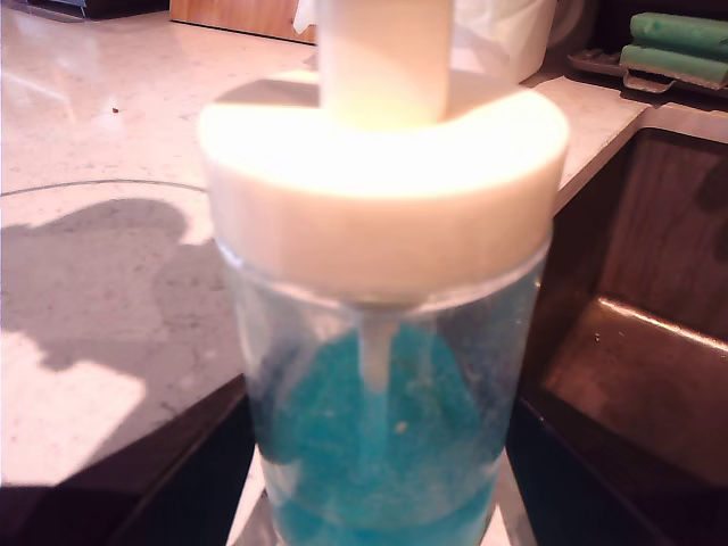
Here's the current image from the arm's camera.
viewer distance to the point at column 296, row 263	71 mm
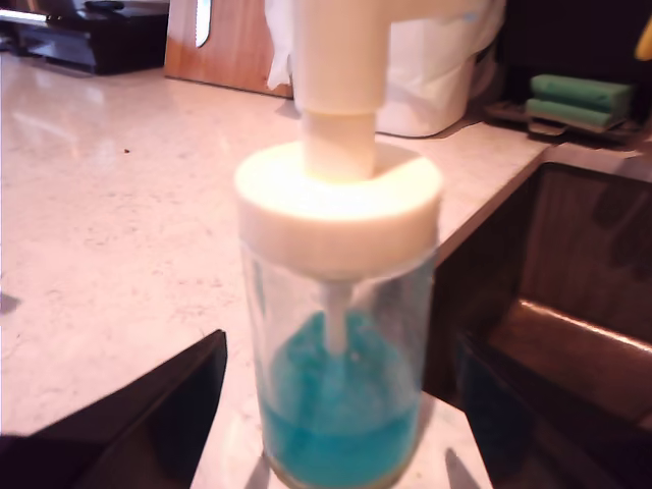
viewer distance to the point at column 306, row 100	115 mm
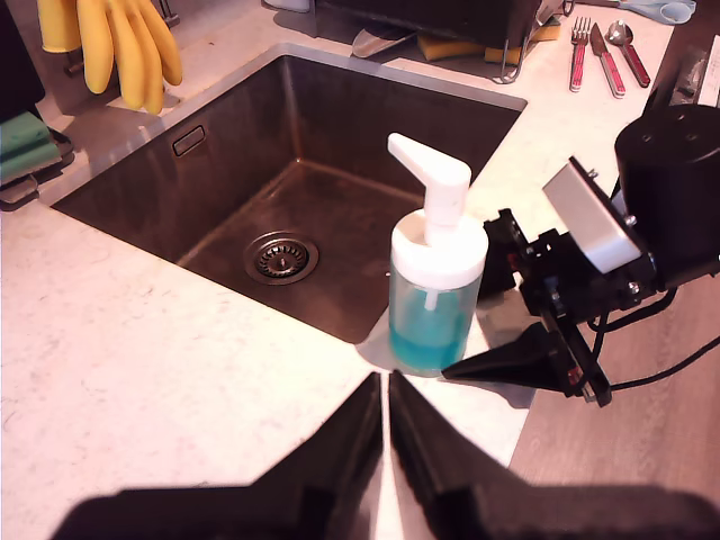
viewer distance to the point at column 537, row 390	371 mm
